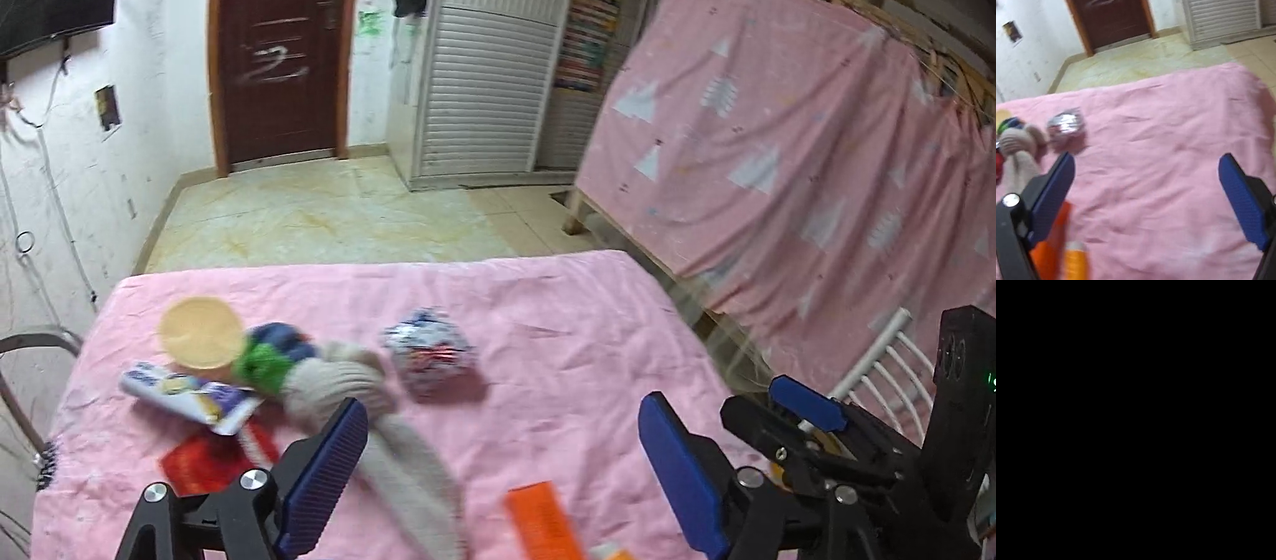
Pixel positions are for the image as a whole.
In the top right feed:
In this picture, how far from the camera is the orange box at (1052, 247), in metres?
0.180 m
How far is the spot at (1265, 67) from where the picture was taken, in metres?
1.448 m
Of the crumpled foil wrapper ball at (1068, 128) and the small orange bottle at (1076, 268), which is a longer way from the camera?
the crumpled foil wrapper ball
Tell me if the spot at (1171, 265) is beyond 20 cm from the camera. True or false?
false
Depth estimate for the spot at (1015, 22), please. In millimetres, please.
1561 mm
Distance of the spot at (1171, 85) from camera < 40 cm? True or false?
true
